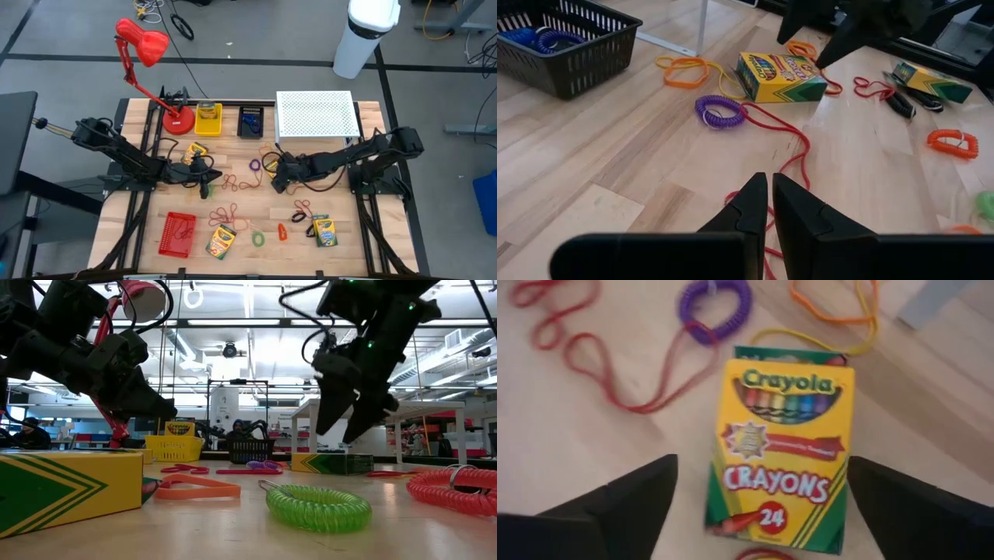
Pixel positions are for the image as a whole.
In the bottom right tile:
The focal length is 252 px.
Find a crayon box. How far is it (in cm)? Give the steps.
Position in the image: (784, 459)
Edges: (771, 544), (794, 350)
Apparent size = sqrt((794 - 771)**2 + (544 - 350)**2) = 195 px
Actual size ~ 10.9 cm
Depth = focal length * actual size / apparent size = 252 * 10.9 / 195 = 14.1 cm
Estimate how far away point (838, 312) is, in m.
0.169
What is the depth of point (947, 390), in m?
0.154
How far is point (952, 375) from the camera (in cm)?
15.5
